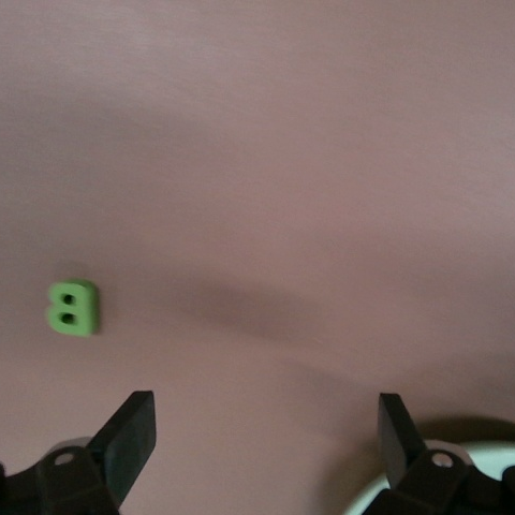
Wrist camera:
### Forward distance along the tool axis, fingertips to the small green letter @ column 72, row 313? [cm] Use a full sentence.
Measured along the approach axis, the fingertips are short of the small green letter @ column 72, row 313 by 7.1 cm.

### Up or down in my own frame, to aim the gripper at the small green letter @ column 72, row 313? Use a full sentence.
For pointing at the small green letter @ column 72, row 313, the required vertical shift in the gripper's frame is up.

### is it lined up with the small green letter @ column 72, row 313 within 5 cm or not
No

